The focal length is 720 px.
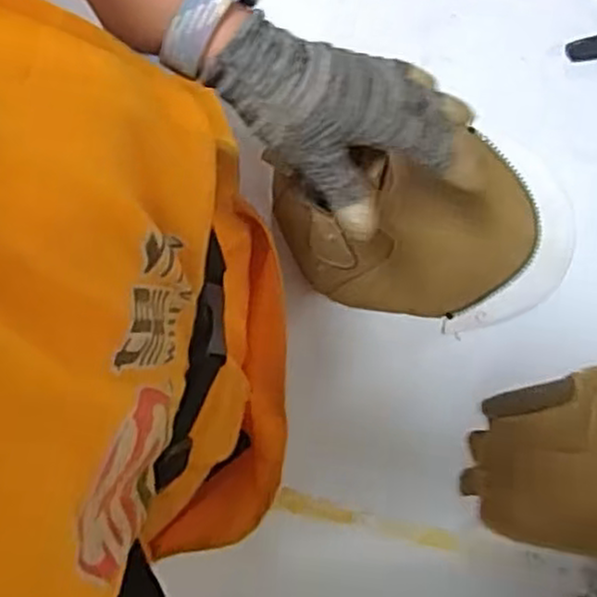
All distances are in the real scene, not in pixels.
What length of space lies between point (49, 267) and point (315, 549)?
1.413 feet

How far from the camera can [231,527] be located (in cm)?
47.9

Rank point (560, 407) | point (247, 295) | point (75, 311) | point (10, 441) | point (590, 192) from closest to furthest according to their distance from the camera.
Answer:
point (10, 441) < point (75, 311) < point (247, 295) < point (560, 407) < point (590, 192)

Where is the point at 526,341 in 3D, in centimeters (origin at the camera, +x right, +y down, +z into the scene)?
(19.1, 3.2, 61.2)

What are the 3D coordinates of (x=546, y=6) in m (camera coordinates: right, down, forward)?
(0.229, -0.267, 0.613)

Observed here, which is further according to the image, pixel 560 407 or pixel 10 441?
pixel 560 407

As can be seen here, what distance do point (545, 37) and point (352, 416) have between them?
1.227 ft

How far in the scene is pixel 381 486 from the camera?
0.619m

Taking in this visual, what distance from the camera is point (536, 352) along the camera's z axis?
0.611m

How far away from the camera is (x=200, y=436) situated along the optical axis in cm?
41.8

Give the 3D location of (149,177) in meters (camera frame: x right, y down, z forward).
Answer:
(-0.060, -0.050, 0.291)

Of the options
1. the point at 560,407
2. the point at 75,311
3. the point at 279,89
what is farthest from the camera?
the point at 560,407

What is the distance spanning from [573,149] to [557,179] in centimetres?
3.1

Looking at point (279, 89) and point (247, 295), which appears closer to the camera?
point (279, 89)

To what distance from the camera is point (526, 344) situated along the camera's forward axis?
0.612 meters

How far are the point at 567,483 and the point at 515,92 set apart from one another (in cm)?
32.6

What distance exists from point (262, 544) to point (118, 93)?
443 mm

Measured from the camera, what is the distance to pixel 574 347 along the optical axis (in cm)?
61.0

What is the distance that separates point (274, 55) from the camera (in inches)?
15.02

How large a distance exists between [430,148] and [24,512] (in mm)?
284

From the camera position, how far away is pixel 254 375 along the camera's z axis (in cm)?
47.8

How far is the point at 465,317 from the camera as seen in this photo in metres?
0.611
